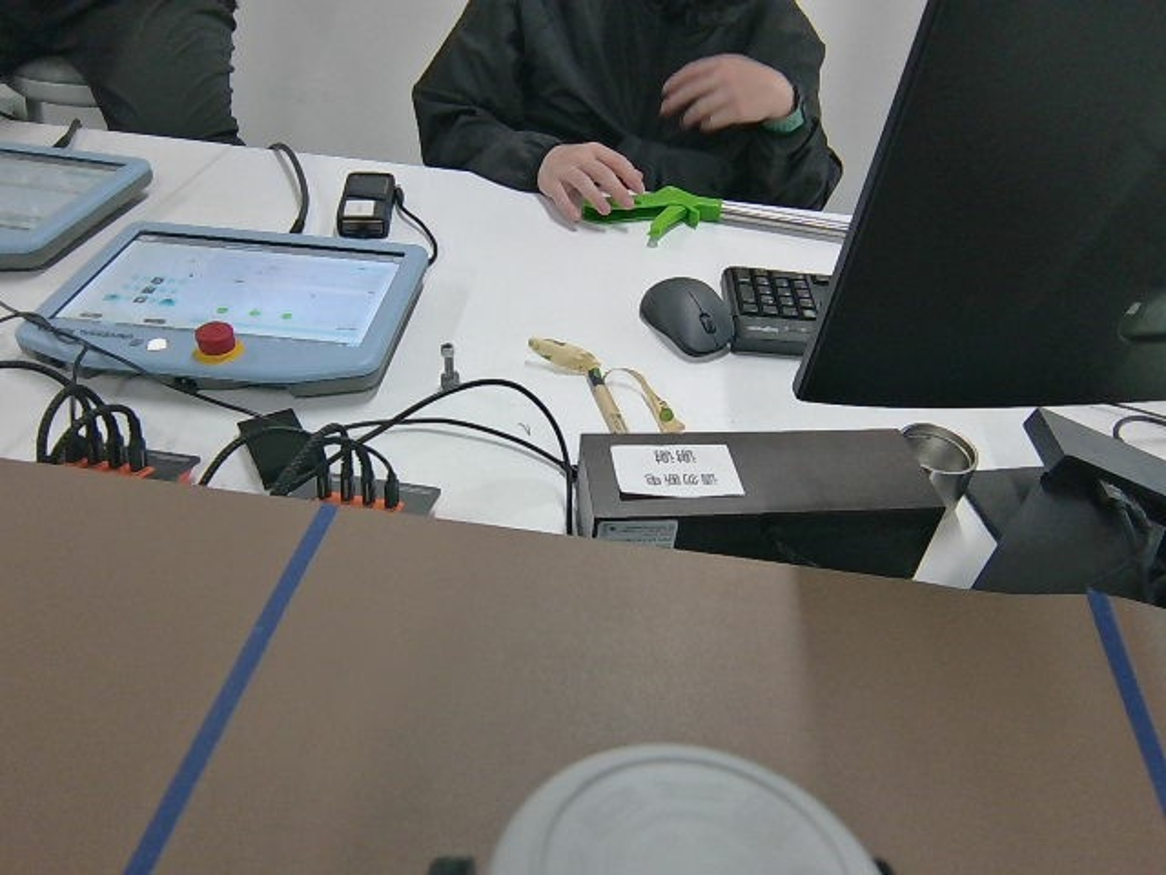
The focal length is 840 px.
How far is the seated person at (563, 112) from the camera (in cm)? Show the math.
Real span ≈ 52.2 cm
Edge pixels: (414, 112), (820, 112)
Span in pixels = 820 − 414 = 406 px
Distance from the camera = focal length × real span / span in pixels = 840 × 52.2 / 406 = 108.0 cm
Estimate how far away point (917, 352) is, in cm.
47.4
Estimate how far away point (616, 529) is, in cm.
51.4
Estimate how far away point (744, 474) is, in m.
0.54
